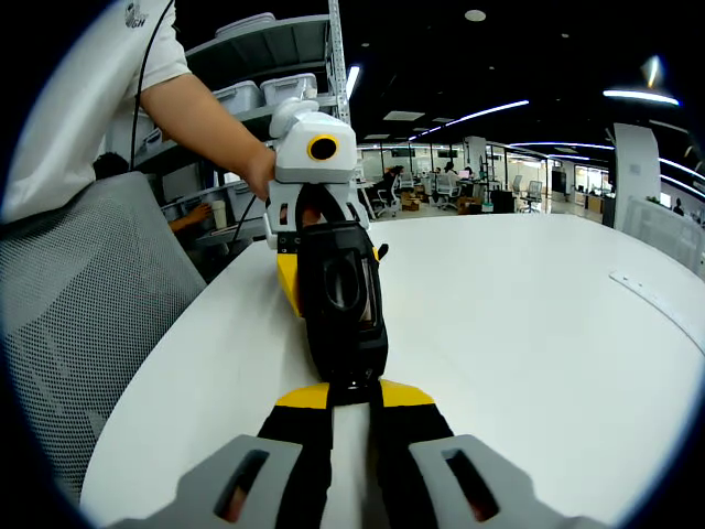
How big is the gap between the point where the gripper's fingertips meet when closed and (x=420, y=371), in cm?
3.6

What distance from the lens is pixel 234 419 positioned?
103 millimetres

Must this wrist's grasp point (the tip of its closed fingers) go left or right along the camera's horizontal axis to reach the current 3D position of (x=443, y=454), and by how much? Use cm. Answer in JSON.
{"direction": "right", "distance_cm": 2.1}

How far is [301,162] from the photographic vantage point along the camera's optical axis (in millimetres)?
183

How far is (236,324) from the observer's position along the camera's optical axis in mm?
199

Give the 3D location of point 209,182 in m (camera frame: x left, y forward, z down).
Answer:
(1.655, 2.121, -1.021)

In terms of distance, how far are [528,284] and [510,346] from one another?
115 mm

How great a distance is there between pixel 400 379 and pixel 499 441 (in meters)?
0.071

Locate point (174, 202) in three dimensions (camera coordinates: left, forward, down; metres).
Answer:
(1.133, 1.082, -0.440)

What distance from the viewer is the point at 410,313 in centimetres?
19.3

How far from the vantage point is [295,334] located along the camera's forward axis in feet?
0.593

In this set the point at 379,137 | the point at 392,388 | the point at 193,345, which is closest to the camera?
the point at 392,388

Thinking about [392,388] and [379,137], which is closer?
[392,388]

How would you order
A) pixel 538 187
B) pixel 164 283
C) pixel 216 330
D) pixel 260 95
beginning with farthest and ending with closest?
1. pixel 538 187
2. pixel 260 95
3. pixel 164 283
4. pixel 216 330

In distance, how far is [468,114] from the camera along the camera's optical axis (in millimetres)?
3832

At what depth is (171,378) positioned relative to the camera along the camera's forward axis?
127 mm

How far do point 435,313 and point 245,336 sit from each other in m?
0.165

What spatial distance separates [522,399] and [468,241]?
311mm

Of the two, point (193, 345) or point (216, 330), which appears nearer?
point (193, 345)

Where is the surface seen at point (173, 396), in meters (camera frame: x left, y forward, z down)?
(0.131, 0.111, 0.089)

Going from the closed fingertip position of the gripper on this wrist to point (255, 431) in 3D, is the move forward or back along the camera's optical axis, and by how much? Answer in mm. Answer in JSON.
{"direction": "back", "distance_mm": 29}

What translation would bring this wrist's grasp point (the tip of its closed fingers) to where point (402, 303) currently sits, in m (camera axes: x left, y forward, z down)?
(-0.038, 0.085, -0.033)

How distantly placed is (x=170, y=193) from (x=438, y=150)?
5631 millimetres

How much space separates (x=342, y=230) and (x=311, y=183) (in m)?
0.109

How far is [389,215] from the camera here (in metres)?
4.310

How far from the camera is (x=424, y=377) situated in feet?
0.418
